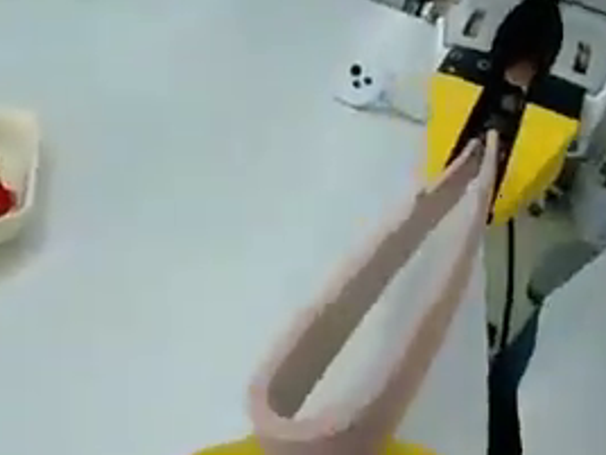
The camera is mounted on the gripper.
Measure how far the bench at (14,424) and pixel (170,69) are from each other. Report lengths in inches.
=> Approximately 17.7 inches
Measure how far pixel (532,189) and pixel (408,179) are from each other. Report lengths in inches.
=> Approximately 12.7 inches
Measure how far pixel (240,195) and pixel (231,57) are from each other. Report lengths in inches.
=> Approximately 13.0 inches
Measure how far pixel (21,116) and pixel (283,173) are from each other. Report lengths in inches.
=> Approximately 8.8 inches
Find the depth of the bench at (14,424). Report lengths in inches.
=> Approximately 6.8 inches
